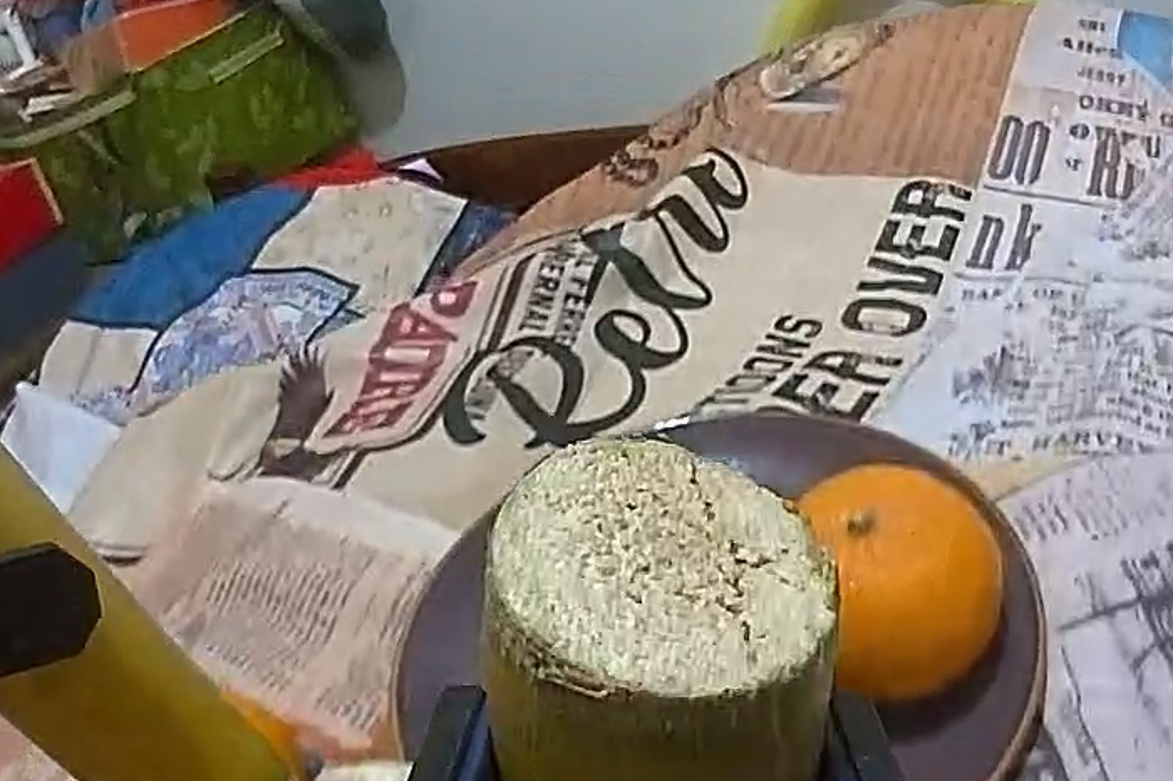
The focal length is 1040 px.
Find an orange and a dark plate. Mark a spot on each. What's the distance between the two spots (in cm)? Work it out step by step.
Orange: pixel (912, 548), depth ~ 26.1 cm
Dark plate: pixel (959, 746), depth ~ 26.1 cm
Difference across the image ~ 5.5 cm
Depth difference = 26.1 - 26.1 = 0.0 cm
Total distance = sqrt(difference across the image**2 + depth difference**2) = sqrt(5.5**2 + 0.0**2) = 5.5 cm
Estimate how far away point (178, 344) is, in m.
0.932
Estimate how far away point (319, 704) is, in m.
0.327
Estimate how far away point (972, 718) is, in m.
0.267
